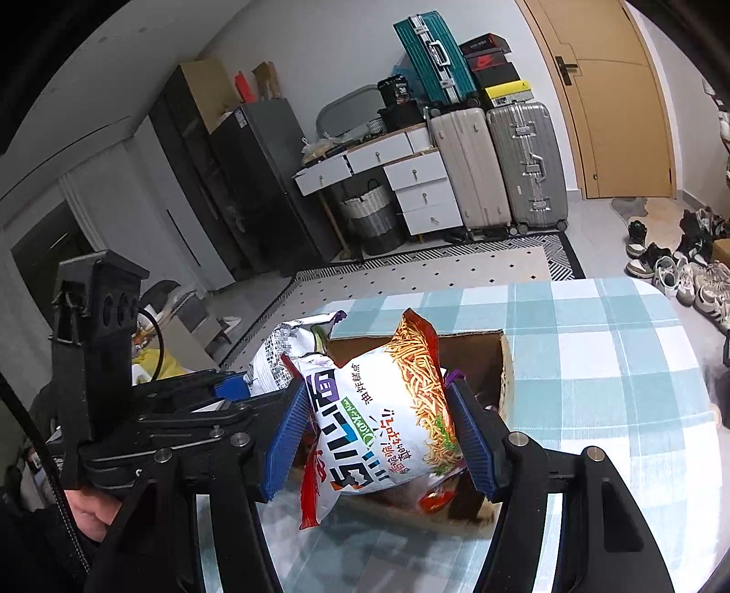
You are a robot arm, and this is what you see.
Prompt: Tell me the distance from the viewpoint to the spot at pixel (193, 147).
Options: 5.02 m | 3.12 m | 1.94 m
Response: 1.94 m

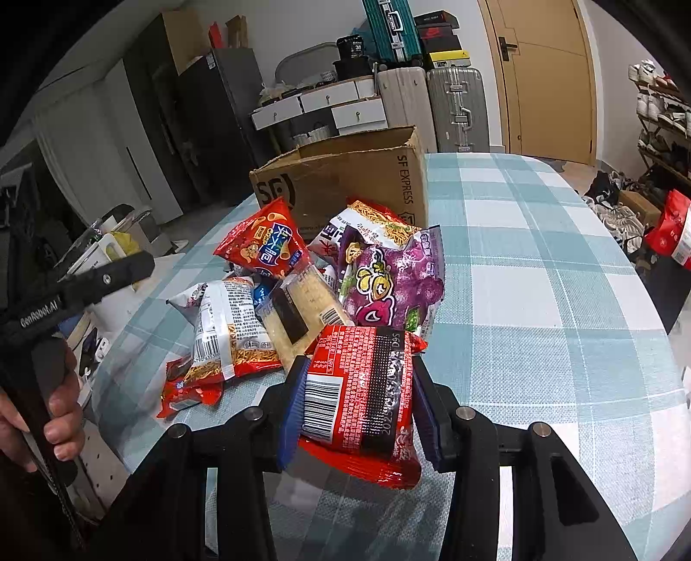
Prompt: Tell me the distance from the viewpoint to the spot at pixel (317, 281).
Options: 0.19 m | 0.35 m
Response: 0.19 m

